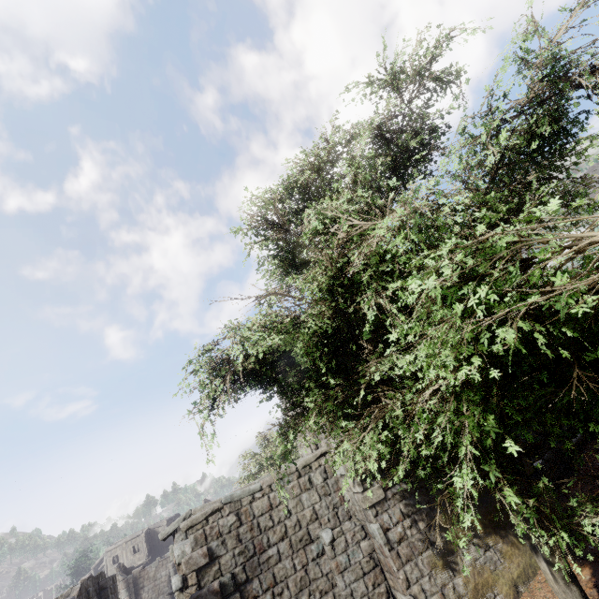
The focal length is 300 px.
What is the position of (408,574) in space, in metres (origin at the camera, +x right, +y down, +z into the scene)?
(2.89, 7.28, 7.93)

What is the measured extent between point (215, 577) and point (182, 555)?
7.12 ft

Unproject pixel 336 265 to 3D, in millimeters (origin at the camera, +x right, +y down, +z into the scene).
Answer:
(494, -456, 4000)

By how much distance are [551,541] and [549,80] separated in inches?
212

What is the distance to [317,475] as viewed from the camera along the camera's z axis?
32.3 feet

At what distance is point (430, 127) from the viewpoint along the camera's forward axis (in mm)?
5605

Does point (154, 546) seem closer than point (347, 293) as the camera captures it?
No

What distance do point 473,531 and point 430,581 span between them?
189cm

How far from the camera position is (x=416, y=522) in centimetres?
857

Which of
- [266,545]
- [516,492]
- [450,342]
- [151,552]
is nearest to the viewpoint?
[450,342]

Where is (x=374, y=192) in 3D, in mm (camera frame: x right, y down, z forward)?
(1573, -2238, 6254)

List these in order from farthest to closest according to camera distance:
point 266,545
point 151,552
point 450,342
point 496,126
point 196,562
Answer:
1. point 151,552
2. point 266,545
3. point 196,562
4. point 496,126
5. point 450,342

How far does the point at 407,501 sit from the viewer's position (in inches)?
347

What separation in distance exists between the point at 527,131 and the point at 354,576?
11222 millimetres

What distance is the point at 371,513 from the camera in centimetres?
849

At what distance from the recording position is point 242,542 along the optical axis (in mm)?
8641

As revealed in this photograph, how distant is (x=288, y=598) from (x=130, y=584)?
3129cm

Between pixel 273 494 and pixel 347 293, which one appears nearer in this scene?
pixel 347 293

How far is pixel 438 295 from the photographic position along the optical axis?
2.08 meters

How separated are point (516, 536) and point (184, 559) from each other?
31.3ft

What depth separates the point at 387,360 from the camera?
4.09 m

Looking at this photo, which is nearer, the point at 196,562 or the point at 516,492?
the point at 516,492

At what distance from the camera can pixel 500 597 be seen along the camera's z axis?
8.03 meters
